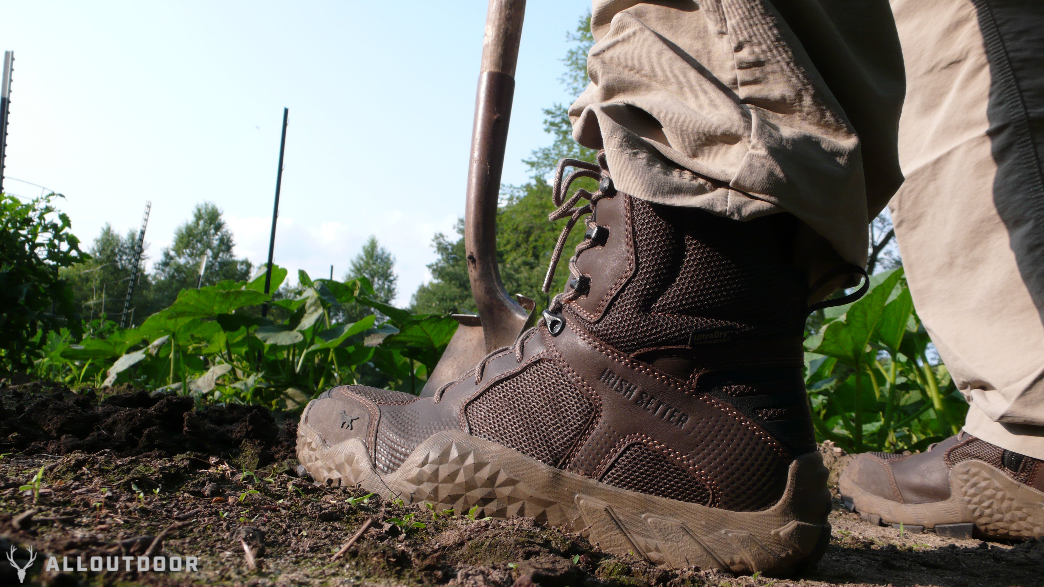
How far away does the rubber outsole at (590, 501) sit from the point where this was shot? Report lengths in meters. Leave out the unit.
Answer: 0.403
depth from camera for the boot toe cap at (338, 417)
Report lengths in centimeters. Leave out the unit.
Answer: 48.9
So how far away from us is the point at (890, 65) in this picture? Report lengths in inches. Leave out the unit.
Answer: 15.8
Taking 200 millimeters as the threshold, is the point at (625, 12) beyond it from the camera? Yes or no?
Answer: Yes.
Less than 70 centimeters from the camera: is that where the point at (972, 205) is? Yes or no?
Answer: Yes.
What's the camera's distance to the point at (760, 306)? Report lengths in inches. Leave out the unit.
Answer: 15.4
